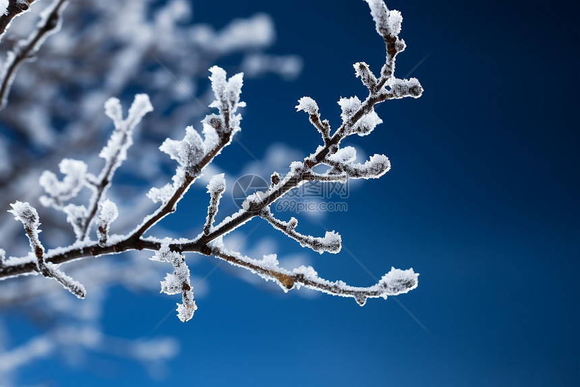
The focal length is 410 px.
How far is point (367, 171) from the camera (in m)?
0.138
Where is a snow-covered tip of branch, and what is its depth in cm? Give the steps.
Pixel: (315, 281)
Endpoints: (212, 252), (412, 289)
Apparent span = sqrt((412 - 212)**2 + (289 - 252)**2) = 203 px
Actual span ~ 7.0 cm
Depth = focal length * actual span / apparent span = 410 * 7.0 / 203 = 14.1 cm
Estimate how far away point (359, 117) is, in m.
0.131
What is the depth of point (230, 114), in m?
0.117
